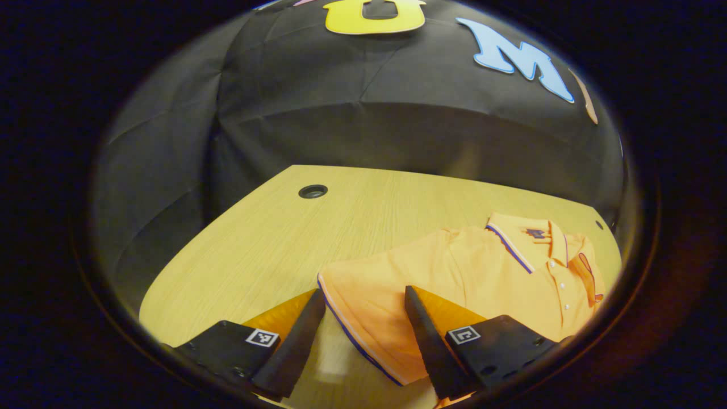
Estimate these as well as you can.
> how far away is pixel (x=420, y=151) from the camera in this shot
0.424 m
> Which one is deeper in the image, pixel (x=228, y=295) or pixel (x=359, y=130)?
pixel (x=359, y=130)
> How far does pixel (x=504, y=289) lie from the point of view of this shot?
0.131 m
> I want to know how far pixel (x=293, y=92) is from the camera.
0.409 m
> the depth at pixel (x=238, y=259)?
0.184 m
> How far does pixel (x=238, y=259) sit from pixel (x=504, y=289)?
0.314 m
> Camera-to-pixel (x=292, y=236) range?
0.229 m
